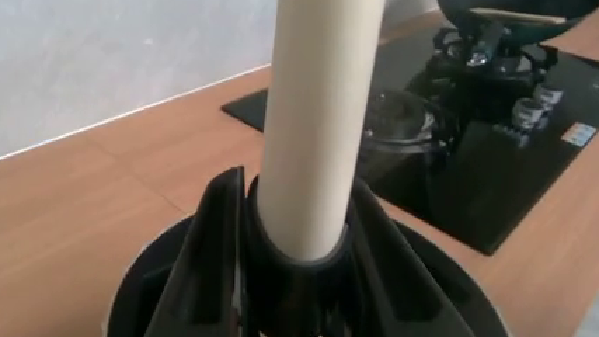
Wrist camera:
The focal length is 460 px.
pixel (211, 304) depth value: 7 cm.
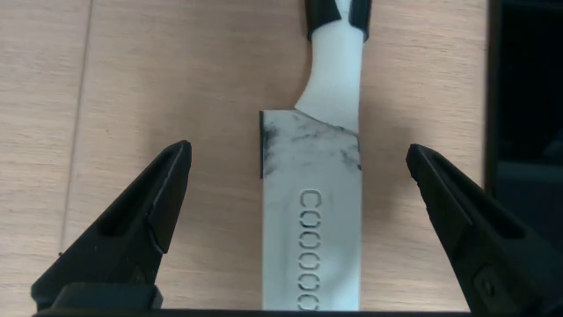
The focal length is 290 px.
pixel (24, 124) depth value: 13 cm.
